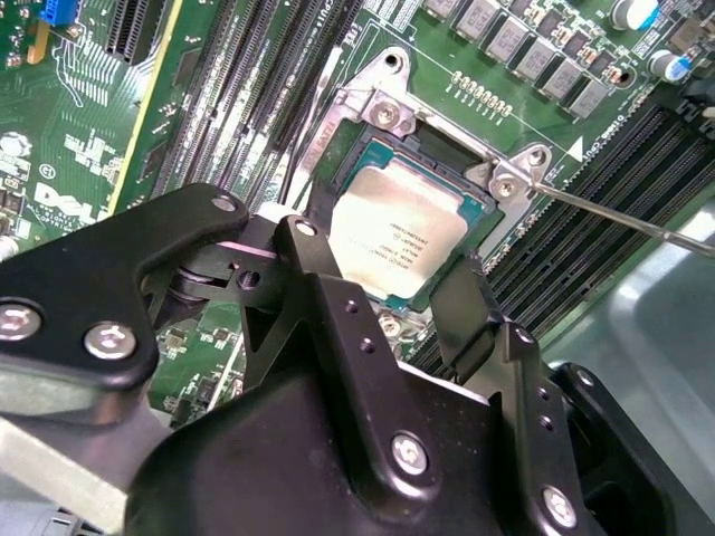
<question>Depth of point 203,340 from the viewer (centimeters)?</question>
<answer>19 cm, roughly.</answer>
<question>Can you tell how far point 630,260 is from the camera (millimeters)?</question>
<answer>Roughly 166 mm from the viewpoint.</answer>
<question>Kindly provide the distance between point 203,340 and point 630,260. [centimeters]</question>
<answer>Roughly 17 cm.</answer>
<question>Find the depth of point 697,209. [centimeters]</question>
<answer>That's 16 cm.</answer>
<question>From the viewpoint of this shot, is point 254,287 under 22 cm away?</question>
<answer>Yes.</answer>
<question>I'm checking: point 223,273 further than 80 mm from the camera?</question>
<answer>Yes.</answer>
